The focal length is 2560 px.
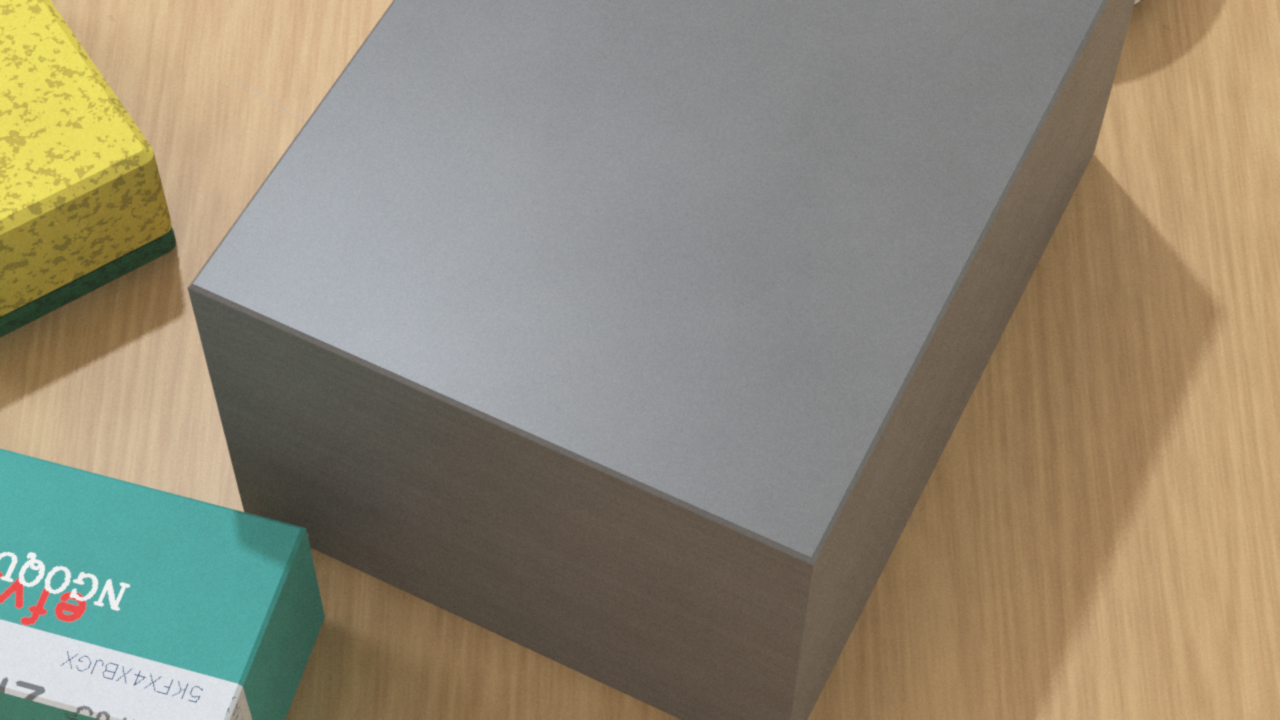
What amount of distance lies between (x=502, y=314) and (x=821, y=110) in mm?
75

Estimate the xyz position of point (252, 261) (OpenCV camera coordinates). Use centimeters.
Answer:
(-7.0, -1.8, 46.3)

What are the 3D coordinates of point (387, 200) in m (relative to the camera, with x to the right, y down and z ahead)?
(-0.046, -0.029, 0.470)

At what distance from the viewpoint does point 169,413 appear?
54.8cm

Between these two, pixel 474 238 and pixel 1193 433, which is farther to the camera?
pixel 1193 433

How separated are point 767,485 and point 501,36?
0.109 m

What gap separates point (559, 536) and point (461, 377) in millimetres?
39

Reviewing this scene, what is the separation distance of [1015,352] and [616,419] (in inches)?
5.59

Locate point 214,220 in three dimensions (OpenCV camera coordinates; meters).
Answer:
(-0.095, -0.031, 0.575)

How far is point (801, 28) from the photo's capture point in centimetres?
49.2

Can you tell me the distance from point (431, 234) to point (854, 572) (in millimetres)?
103

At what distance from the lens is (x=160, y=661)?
0.473 metres

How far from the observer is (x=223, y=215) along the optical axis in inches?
22.65

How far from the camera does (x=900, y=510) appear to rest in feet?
1.692

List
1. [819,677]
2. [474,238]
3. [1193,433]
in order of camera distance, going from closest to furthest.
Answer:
[474,238], [819,677], [1193,433]

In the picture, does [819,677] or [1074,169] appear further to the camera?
[1074,169]

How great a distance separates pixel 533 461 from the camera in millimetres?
450

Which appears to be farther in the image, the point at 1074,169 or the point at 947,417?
the point at 1074,169

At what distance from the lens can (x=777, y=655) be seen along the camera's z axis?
18.36 inches

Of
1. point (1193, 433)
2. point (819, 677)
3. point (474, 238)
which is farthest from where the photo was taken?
point (1193, 433)

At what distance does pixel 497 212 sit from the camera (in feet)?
1.538

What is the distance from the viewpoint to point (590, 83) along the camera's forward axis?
1.591 feet
